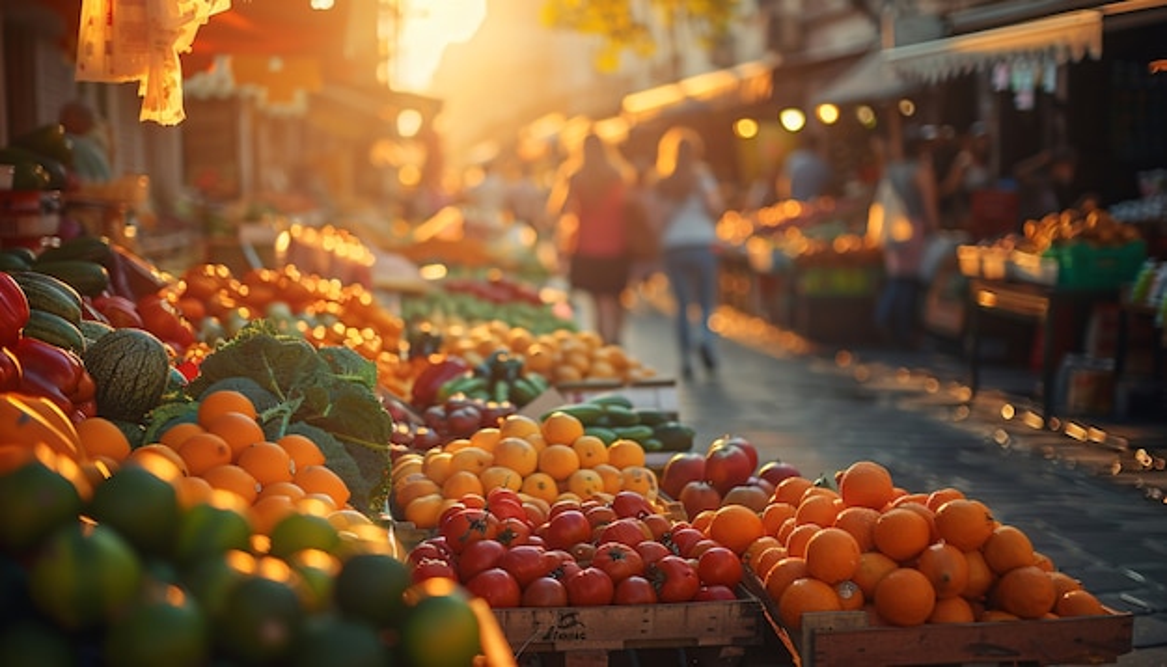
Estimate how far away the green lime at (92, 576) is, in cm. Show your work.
Endpoints: (30, 576), (141, 576)
Physical size ≈ 18.3 cm
Size in the image = 141 − 30 = 111 px
Focal length ≈ 1450 px
Depth = focal length × physical size / size in the image = 1450 × 18.3 / 111 = 239.1 cm
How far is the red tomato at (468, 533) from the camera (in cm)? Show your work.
Endpoints: (445, 540), (496, 517)
Physical size ≈ 19.2 cm
Size in the image = √((496 − 445)² + (540 − 517)²) = 56 px
Depth = focal length × physical size / size in the image = 1450 × 19.2 / 56 = 497.1 cm
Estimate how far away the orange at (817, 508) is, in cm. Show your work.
Endpoints: (797, 510), (839, 511)
Physical size ≈ 14.9 cm
Size in the image = √((839 − 797)² + (511 − 510)²) = 42 px
Depth = focal length × physical size / size in the image = 1450 × 14.9 / 42 = 514.4 cm
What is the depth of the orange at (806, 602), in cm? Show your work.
Endpoints: (780, 615), (836, 592)
Physical size ≈ 18.9 cm
Size in the image = √((836 − 780)² + (615 − 592)²) = 61 px
Depth = focal length × physical size / size in the image = 1450 × 18.9 / 61 = 449.3 cm
